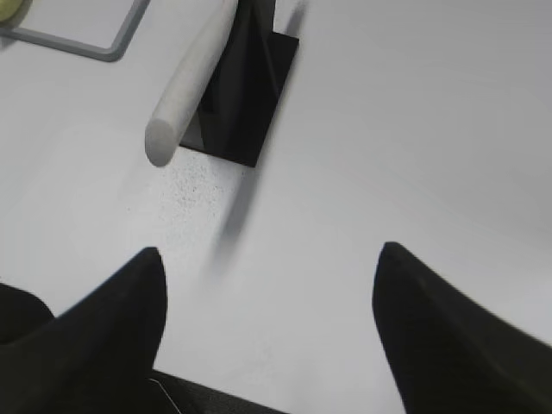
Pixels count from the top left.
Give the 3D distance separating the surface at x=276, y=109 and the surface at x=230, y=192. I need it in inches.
3.8 inches.
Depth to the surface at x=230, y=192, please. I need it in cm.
37.9 centimeters.
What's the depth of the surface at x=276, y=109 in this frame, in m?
0.414 meters.
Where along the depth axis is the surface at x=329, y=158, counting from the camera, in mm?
398 millimeters.
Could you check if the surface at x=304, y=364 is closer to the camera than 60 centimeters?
Yes.
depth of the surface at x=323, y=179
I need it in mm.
390 millimeters.
